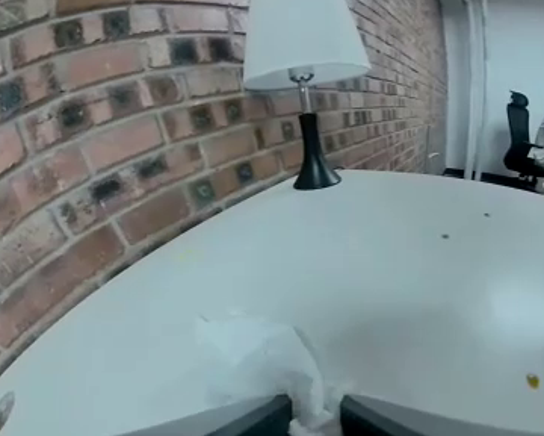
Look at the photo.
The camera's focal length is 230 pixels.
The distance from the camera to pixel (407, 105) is 115.4cm.
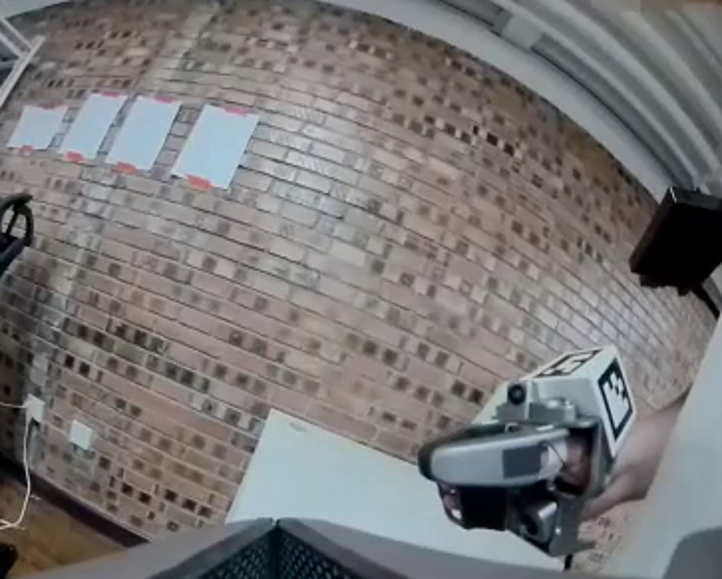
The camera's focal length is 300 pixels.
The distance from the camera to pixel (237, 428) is 79.8cm.
